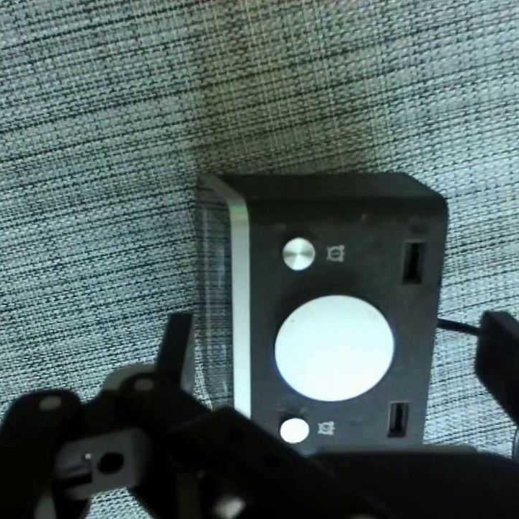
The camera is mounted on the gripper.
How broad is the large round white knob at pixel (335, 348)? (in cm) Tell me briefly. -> That'd be about 4.0 centimetres.
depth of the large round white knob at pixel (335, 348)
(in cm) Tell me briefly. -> Estimated at 17.7 centimetres.
